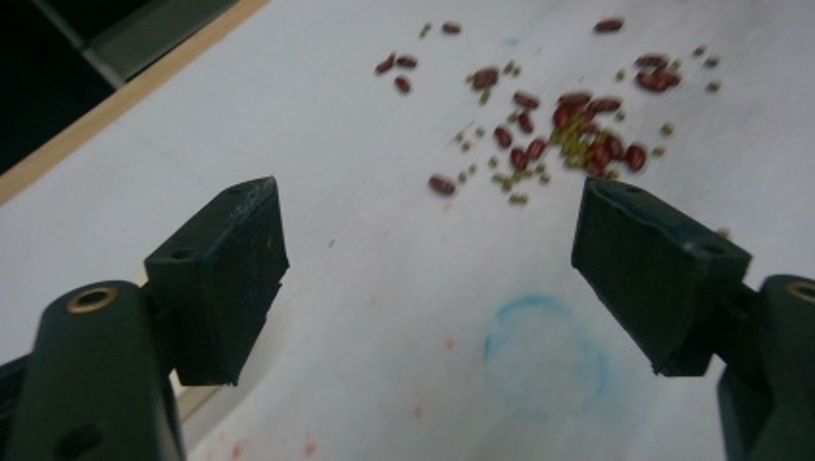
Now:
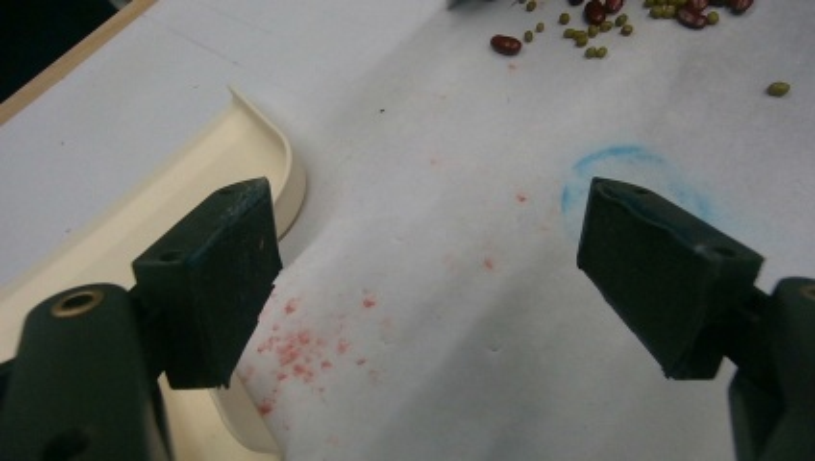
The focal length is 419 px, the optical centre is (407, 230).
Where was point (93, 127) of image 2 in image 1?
[59, 240]
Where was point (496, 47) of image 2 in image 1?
[434, 185]
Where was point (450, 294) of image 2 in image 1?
[384, 443]
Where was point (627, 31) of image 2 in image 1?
[545, 179]
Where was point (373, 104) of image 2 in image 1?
[324, 236]
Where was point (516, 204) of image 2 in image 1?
[445, 351]
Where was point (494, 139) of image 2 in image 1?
[429, 281]
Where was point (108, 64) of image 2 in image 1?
[79, 171]
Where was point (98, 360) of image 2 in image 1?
on the gripper
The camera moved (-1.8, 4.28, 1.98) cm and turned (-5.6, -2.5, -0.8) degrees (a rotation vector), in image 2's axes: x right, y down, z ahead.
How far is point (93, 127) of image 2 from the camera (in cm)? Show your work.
Same point in image 1: (59, 240)
Lens distortion: small
With the camera's turn undone = (59, 240) rotated by (5.6, 2.5, 0.8) degrees = (88, 195)
Disparity in y = 195 - 127 = 68 px
Pixels from centre = 195 - 230 = -35 px
Depth = (focal length · move down - pixels from centre · move ahead) / disparity = (419 · 4.28 - (-35) · 1.98) / 68 = (1793.32 - (-69.3)) / 68 = 1862.62 / 68 = 27.4 cm
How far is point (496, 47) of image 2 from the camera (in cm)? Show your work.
Same point in image 1: (434, 185)
Lens distortion: small
With the camera's turn undone = (434, 185) rotated by (5.6, 2.5, 0.8) degrees = (454, 143)
Disparity in y = 143 - 47 = 96 px
Pixels from centre = 143 - 230 = -87 px
Depth = (focal length · move down - pixels from centre · move ahead) / disparity = (419 · 4.28 - (-87) · 1.98) / 96 = (1793.32 - (-172.26)) / 96 = 1965.58 / 96 = 20.5 cm
